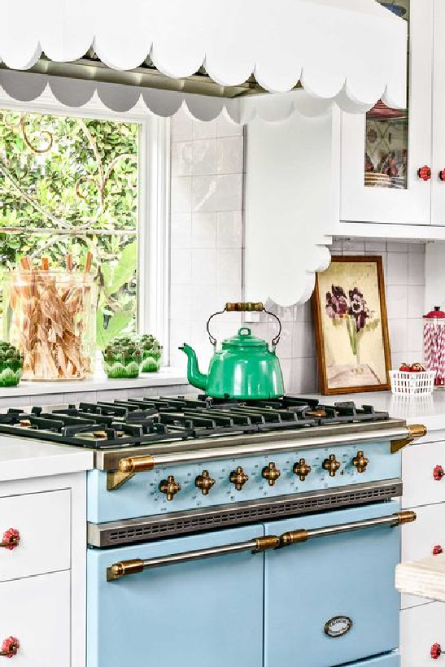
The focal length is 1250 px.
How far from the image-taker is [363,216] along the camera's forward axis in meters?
3.61

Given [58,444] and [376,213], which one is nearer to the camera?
[58,444]

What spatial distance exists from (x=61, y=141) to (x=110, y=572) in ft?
4.85

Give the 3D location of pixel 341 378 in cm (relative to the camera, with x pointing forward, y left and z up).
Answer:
(395, -37, -14)

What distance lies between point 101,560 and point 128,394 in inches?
37.8

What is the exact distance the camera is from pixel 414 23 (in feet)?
12.2

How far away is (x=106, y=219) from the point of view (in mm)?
3763

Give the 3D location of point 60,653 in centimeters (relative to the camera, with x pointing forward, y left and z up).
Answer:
(261, 34, -67)

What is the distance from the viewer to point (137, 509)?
2705mm

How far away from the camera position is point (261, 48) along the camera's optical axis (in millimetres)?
2955

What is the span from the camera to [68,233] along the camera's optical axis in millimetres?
3670

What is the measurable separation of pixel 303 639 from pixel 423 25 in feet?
5.98

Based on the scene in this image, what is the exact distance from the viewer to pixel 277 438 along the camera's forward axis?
296 centimetres

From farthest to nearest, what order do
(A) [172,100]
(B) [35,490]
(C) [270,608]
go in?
(A) [172,100], (C) [270,608], (B) [35,490]

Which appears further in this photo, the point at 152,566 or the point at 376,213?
the point at 376,213

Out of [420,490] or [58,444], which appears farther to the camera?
[420,490]

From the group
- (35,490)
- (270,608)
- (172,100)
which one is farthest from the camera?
(172,100)

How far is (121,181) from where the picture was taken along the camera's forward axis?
380cm

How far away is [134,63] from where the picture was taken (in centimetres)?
273

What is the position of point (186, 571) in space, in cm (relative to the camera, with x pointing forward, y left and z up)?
(281, 8, -53)

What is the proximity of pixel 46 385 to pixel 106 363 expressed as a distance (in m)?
0.24

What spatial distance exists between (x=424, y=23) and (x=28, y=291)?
1.42m

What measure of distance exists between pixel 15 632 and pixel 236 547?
0.59 m
